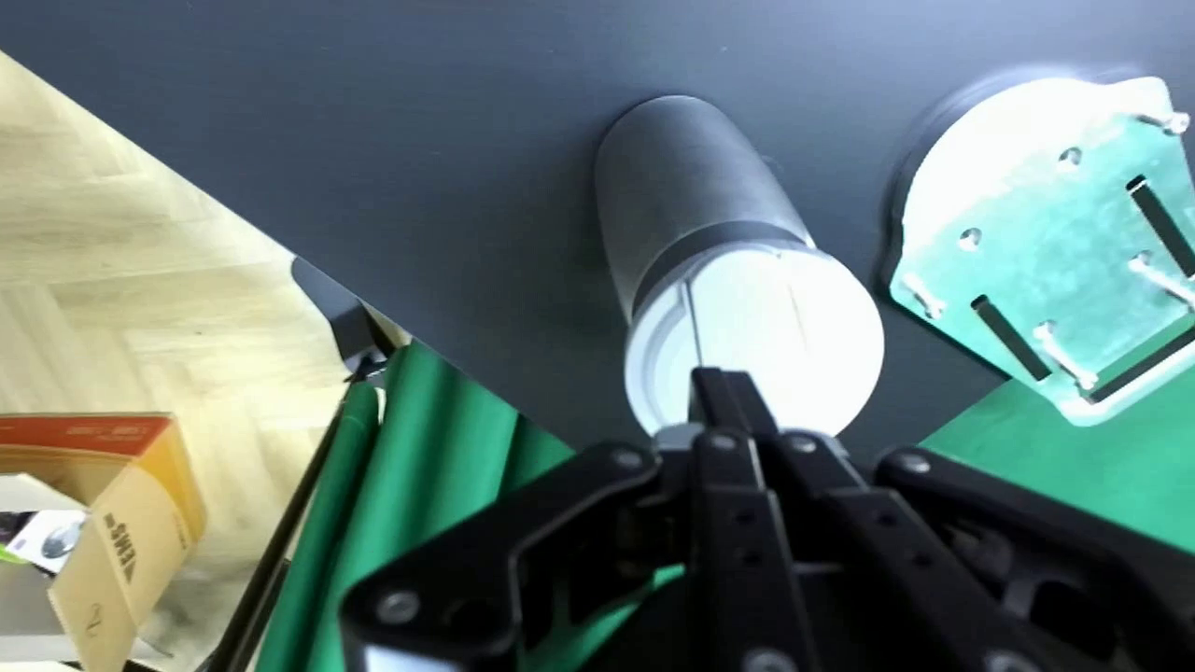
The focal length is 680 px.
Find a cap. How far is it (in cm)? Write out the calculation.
Pixel: (783, 321)
Edge pixels: (629, 337), (882, 338)
Apparent size = sqrt((882 - 629)**2 + (338 - 337)**2) = 253 px
Physical size ~ 8.2 cm
Depth = focal length * physical size / apparent size = 680 * 8.2 / 253 = 22.0 cm
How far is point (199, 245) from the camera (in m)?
1.235
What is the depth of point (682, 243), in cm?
23.8
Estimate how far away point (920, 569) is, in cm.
8.7
